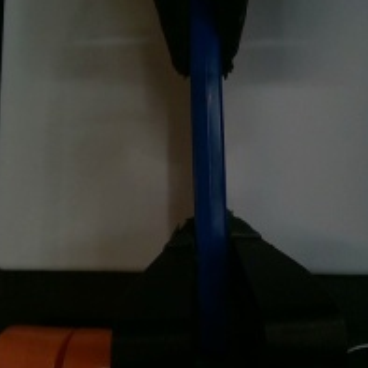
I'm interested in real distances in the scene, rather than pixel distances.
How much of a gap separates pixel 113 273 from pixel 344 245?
122mm

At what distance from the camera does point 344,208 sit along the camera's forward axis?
5.73 inches

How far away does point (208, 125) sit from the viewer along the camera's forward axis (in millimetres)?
116

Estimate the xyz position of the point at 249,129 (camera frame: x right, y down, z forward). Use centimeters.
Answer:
(3.5, -2.2, 15.8)

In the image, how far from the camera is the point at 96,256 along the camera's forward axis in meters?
0.163

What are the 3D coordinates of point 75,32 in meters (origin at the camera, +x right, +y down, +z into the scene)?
(-0.066, -0.069, 0.184)

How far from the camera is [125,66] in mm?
175

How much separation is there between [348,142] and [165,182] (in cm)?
9.7

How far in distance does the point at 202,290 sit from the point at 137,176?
0.072 m

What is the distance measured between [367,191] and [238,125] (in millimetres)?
70

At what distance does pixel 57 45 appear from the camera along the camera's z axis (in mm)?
185

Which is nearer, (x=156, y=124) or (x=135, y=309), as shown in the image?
(x=135, y=309)

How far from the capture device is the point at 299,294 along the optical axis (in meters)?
0.079

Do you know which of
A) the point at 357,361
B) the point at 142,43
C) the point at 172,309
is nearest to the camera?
the point at 172,309

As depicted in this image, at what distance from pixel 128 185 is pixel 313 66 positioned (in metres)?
0.112

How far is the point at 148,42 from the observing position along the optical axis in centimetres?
17.5

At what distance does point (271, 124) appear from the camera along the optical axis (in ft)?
0.515

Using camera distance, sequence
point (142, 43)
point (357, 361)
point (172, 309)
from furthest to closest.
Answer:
point (142, 43) → point (357, 361) → point (172, 309)

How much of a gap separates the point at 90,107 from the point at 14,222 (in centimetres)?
6.8

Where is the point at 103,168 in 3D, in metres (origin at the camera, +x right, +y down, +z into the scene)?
(-0.046, -0.006, 0.169)

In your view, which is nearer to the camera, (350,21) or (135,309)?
(135,309)

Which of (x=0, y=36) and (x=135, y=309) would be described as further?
(x=0, y=36)

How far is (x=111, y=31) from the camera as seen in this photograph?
180mm
